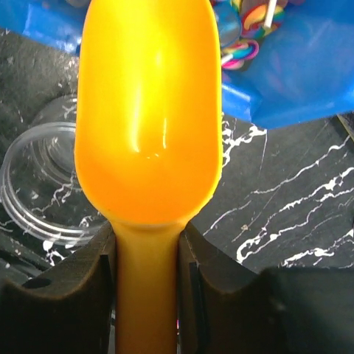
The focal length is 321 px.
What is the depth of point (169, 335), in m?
0.111
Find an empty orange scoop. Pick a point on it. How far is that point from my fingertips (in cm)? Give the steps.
Where the fingertips would meet: at (148, 221), depth: about 14.9 cm
Empty orange scoop: at (146, 110), depth: about 13.8 cm
Forward = object depth - fingertip depth = 13.8 - 14.9 = -1.1 cm
Right of the fingertips: about -0.1 cm
Down from the fingertips: about -4.9 cm
Total distance = sqrt(forward^2 + right^2 + down^2) = sqrt((-1.1)^2 + (-0.1)^2 + (-4.9)^2) = 5.0 cm
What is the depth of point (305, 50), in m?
0.150
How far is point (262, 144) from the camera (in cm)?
25.1
